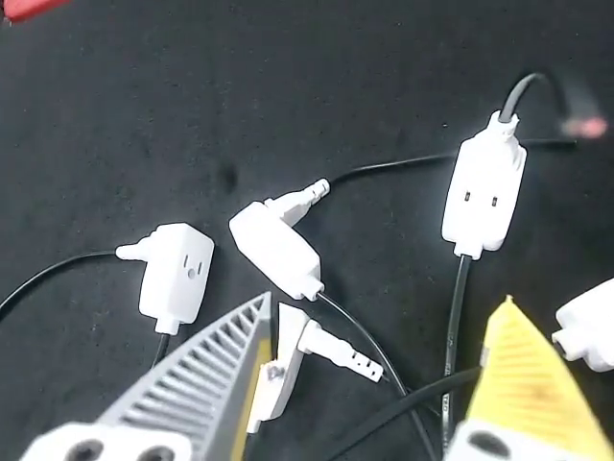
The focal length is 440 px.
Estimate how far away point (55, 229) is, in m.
0.287
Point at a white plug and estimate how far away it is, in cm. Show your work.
Pixel: (177, 254)
Opposite edges: (156, 229), (194, 319)
Span in the image = √((194 - 156)² + (319 - 229)²) = 98 px
Actual span ≈ 5.1 cm
Distance = focal length · actual span / span in the image = 440 · 5.1 / 98 = 22.9 cm
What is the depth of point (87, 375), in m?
0.240
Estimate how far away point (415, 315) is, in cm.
20.6
